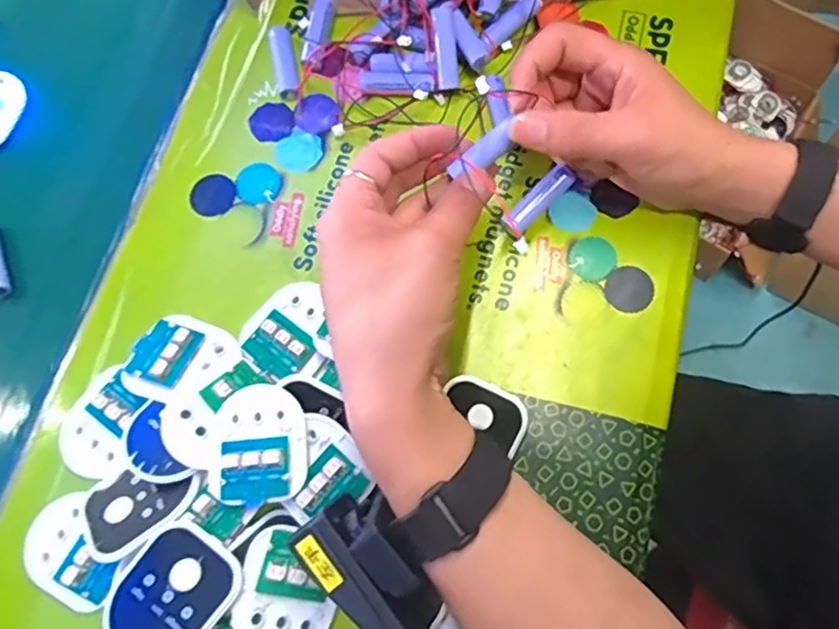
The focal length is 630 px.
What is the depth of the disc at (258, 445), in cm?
31.9
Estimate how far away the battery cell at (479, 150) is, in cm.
33.6
